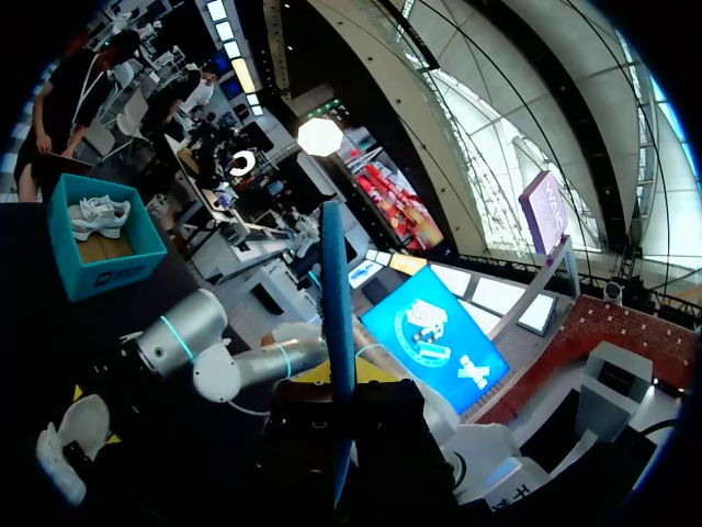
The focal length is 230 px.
**Question:** depth from camera for the spot at (532, 214)
Answer in metres.
**Answer:** 1.48 meters.

**Question:** Compare the depth of the spot at (437, 213) and the spot at (273, 277); which is closer to the camera?
**Answer:** The spot at (273, 277) is closest.

**Question:** Next, the distance between the spot at (532, 214) and the spot at (460, 259). Answer in metres.
**Answer:** Close to 4.65 meters.

**Question:** I want the one farther from the camera, the spot at (543, 286) or the spot at (460, 259).
**Answer:** The spot at (460, 259) is further away.

**Question:** Less than 8 meters between the lens and the spot at (310, 236)? Return a boolean.
**Answer:** true

